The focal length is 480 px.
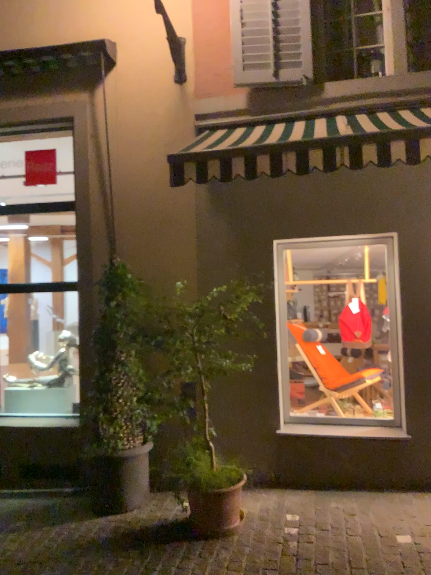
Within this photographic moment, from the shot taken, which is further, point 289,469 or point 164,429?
point 289,469

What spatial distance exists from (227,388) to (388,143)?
2.55 metres

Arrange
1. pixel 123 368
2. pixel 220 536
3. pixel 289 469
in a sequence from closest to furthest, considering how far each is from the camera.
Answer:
1. pixel 220 536
2. pixel 123 368
3. pixel 289 469

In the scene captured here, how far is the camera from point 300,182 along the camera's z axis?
4.41 metres

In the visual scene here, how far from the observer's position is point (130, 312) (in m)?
3.80

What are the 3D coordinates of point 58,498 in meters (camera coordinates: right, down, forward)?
(-1.39, 1.93, 4.30)

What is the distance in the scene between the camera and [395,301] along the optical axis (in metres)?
4.35

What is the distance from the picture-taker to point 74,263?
498 centimetres

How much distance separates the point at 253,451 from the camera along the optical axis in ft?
14.6

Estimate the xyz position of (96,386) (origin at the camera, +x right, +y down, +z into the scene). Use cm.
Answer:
(-105, 94, 431)

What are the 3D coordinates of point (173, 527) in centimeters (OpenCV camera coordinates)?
(-31, 186, 364)

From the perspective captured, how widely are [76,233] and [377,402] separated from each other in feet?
10.9

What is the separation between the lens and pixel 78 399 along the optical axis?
4.78m

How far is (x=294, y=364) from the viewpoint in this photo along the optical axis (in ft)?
15.6

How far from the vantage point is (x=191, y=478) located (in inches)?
138

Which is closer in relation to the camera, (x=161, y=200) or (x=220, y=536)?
(x=220, y=536)

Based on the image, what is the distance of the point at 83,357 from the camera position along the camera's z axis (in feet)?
15.7

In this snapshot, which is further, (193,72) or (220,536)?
(193,72)

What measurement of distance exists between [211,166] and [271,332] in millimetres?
1910

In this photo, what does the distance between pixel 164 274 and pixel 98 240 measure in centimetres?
75

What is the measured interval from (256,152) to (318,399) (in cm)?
267

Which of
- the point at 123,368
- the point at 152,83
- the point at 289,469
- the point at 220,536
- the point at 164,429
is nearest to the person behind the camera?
the point at 220,536

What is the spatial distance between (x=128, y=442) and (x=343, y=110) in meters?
3.32
